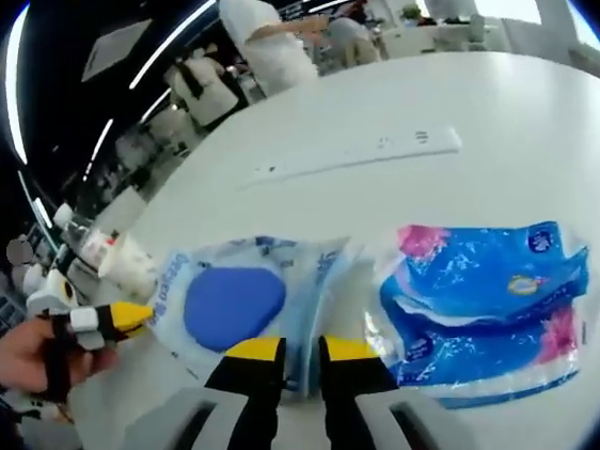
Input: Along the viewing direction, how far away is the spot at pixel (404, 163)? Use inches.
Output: 7.9
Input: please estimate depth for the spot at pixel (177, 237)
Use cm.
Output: 31.5
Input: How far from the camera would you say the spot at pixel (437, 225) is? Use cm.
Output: 14.1
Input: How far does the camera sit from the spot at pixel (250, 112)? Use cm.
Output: 74.5
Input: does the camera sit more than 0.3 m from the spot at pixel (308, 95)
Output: Yes
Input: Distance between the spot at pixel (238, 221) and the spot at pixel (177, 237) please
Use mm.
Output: 133
